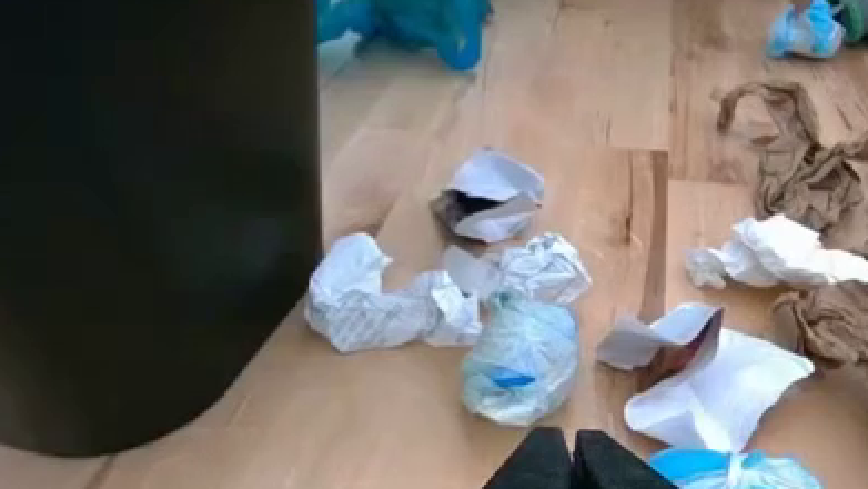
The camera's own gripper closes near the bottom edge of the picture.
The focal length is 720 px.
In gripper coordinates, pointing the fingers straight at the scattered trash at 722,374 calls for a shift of 6 cm to the right and 4 cm down.
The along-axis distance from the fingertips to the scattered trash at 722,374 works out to 14 cm.
